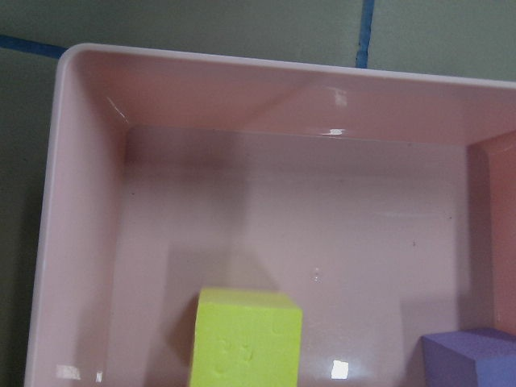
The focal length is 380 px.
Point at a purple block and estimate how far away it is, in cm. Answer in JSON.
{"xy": [473, 358], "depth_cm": 24.2}
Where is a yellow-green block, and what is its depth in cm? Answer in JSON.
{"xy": [247, 330], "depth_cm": 21.8}
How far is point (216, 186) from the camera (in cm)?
29.3
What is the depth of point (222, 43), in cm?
31.0
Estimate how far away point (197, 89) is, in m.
0.234
